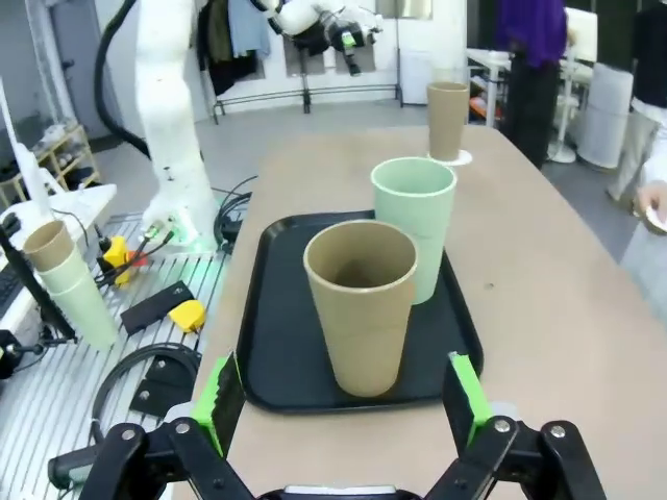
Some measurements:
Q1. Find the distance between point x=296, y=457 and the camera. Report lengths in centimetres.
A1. Looks like 31.3 cm.

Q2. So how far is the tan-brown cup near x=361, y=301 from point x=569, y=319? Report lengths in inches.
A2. I'd say 12.4 in.

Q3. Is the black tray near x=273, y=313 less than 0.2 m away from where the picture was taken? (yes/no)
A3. no

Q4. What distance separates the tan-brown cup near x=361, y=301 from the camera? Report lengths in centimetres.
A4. Roughly 25.2 cm from the viewpoint.

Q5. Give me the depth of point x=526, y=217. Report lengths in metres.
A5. It's 0.574 m away.

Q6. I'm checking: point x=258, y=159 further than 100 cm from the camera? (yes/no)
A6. yes

